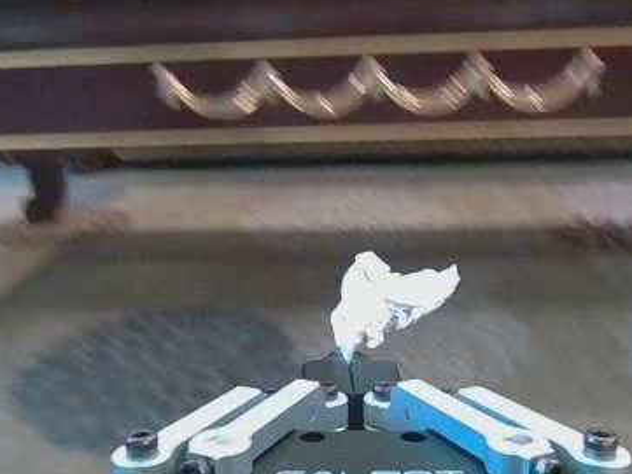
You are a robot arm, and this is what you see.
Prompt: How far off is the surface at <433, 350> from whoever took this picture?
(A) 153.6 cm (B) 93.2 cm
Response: (B) 93.2 cm

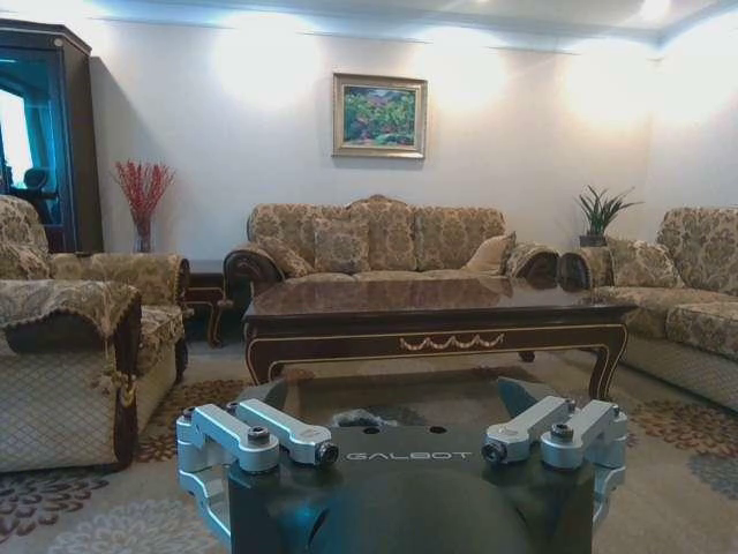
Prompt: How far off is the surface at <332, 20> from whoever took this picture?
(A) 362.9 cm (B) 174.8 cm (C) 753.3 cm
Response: (A) 362.9 cm

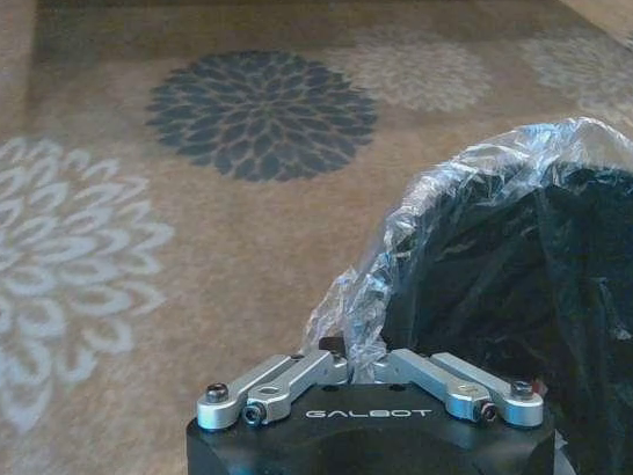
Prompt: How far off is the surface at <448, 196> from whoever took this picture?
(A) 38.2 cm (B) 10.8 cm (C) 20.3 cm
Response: (C) 20.3 cm

